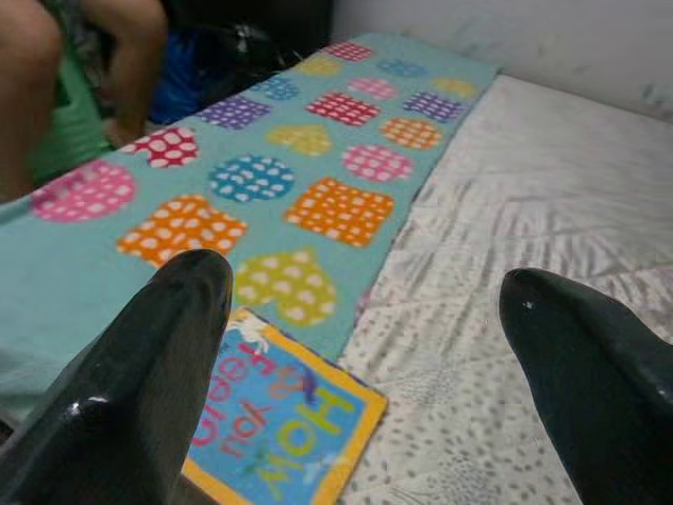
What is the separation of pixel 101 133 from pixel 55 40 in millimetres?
420

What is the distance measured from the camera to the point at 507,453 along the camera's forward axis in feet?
1.341

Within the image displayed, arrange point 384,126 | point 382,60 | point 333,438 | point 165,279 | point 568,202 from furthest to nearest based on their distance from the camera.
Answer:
point 382,60 > point 384,126 > point 568,202 > point 333,438 > point 165,279

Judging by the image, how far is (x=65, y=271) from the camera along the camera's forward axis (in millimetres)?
501

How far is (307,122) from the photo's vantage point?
2.838 ft

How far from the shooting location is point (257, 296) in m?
0.513

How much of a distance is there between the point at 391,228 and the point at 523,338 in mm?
554

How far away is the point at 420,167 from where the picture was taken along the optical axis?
79.3 cm

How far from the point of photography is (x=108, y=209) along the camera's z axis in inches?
23.29

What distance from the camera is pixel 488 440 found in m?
0.417

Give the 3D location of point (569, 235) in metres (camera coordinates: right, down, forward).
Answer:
(0.381, -0.027, 0.701)

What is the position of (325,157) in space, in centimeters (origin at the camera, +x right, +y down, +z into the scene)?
(-2.4, -17.1, 77.2)

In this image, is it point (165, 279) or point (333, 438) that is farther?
point (333, 438)

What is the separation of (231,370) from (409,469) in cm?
19.0

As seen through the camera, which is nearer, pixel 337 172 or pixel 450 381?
pixel 450 381

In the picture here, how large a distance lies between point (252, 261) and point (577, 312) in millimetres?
505

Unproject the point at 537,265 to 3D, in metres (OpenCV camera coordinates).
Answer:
(0.295, 0.021, 0.629)

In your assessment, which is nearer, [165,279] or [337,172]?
[165,279]

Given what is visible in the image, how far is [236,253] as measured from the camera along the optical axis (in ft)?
1.843

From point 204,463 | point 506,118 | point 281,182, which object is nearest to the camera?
point 204,463

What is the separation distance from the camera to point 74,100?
1098mm

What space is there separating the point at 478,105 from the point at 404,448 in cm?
91.2
